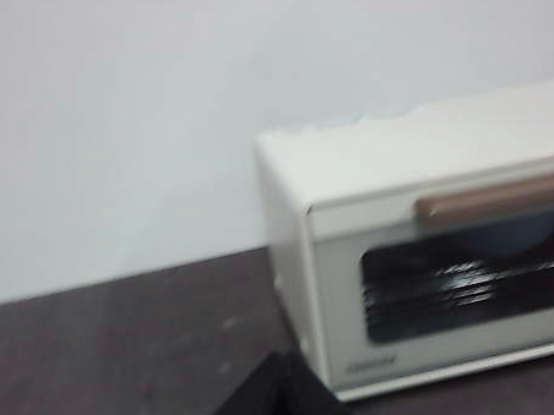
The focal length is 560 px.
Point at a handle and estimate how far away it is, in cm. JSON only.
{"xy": [490, 201], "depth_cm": 36.2}
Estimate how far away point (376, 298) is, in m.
0.41
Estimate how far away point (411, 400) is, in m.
0.47
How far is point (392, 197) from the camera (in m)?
0.38
